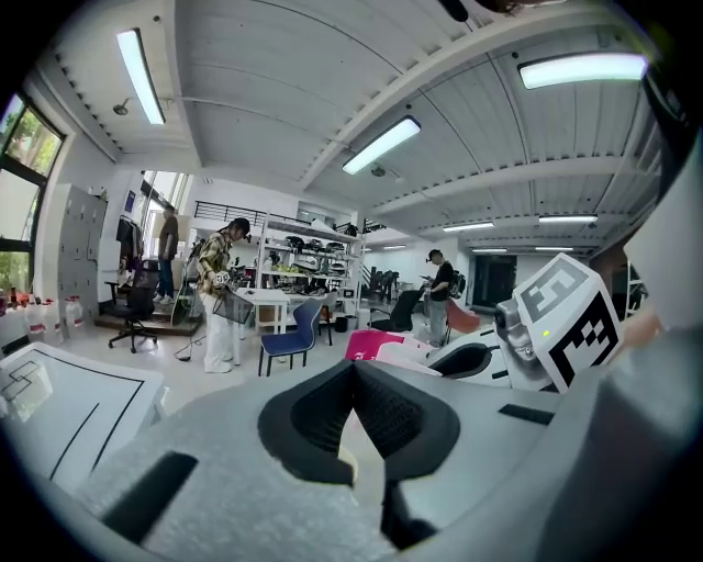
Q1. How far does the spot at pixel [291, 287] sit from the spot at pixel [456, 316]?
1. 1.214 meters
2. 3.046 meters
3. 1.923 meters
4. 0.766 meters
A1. 2. 3.046 meters

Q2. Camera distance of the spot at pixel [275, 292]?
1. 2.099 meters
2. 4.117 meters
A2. 1. 2.099 meters

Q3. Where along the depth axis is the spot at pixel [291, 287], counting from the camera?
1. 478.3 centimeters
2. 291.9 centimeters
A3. 2. 291.9 centimeters

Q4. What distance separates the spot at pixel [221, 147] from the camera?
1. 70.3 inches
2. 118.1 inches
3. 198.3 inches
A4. 1. 70.3 inches

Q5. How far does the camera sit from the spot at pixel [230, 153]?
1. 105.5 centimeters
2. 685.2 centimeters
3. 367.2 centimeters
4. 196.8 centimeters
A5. 4. 196.8 centimeters

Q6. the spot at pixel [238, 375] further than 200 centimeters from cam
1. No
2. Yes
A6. 1. No

